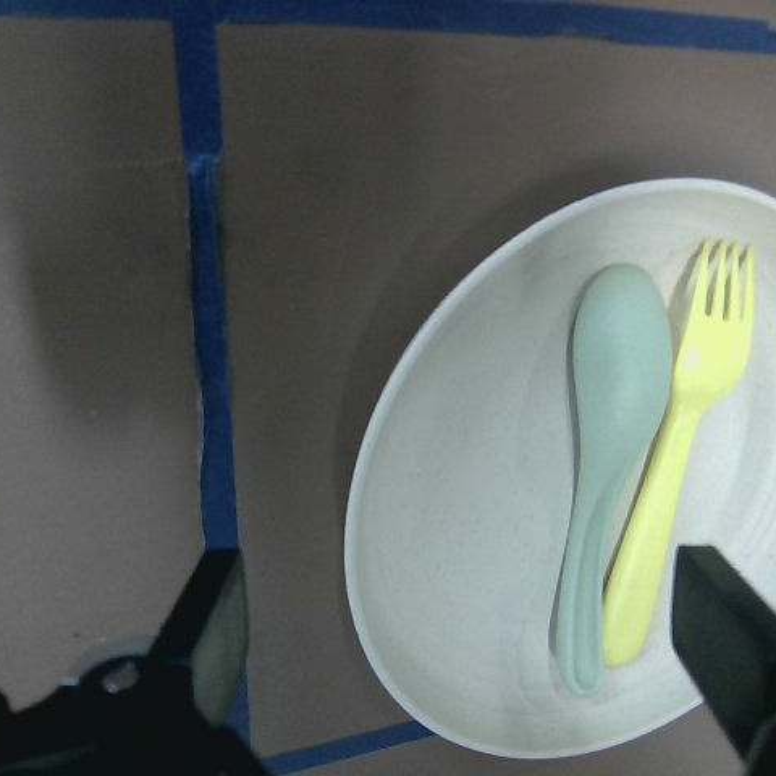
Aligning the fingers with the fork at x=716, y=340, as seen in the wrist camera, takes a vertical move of 0.03 metres up.
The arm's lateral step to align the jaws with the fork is 0.09 metres right.
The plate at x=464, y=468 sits 0.10 metres from the gripper's fingertips.
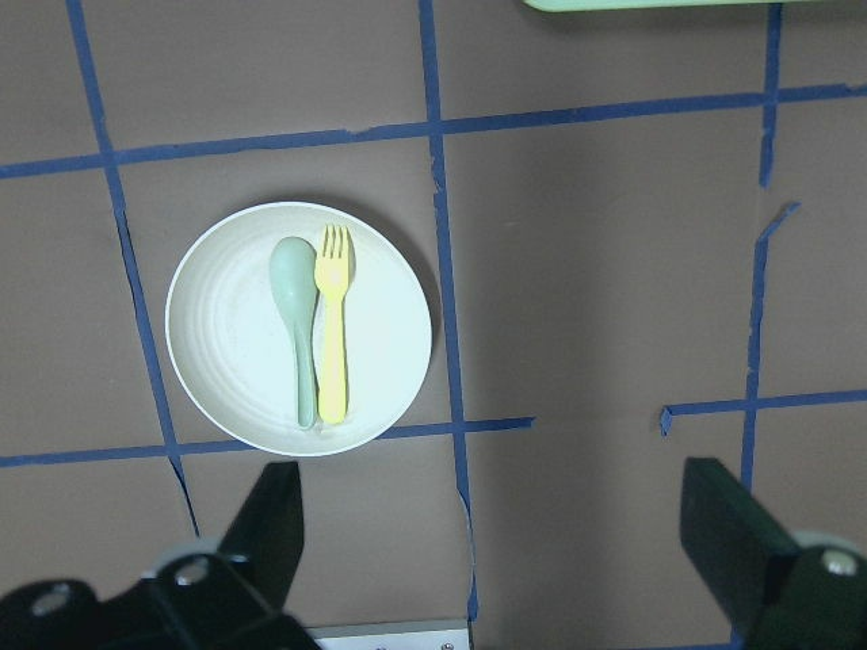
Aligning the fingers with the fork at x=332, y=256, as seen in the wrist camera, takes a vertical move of 0.02 metres up.
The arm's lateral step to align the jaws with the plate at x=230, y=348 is 0.19 metres left.
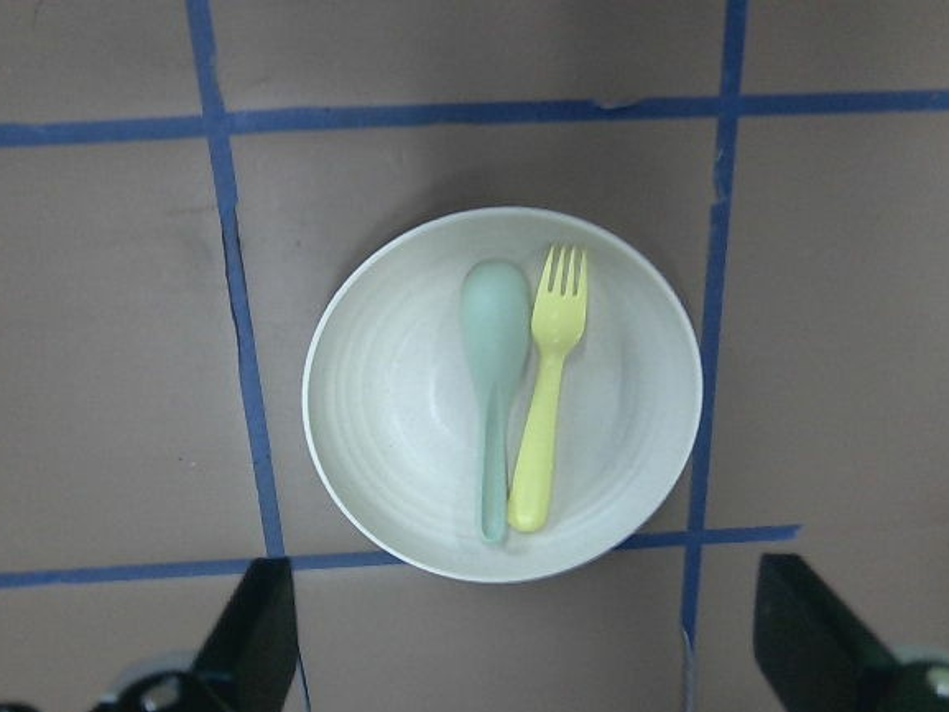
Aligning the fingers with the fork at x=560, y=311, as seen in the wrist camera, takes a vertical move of 0.03 metres up.
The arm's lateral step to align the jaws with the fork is 0.03 metres right.
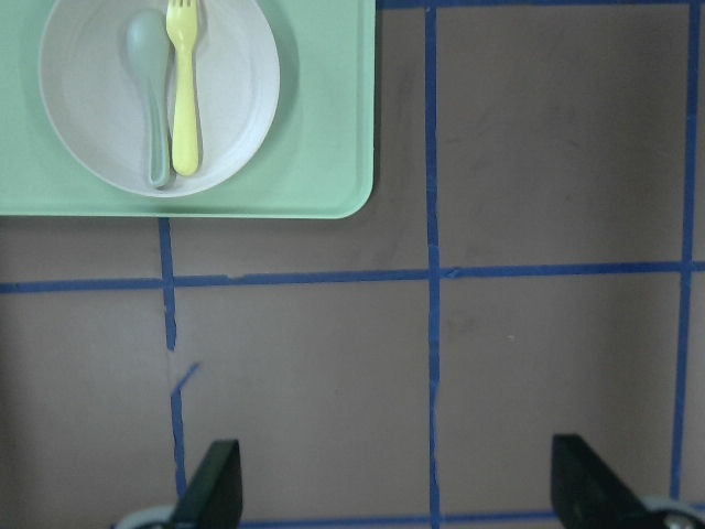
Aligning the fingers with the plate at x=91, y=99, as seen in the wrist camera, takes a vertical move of 0.17 metres up.
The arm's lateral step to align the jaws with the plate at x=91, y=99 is 0.25 metres left.
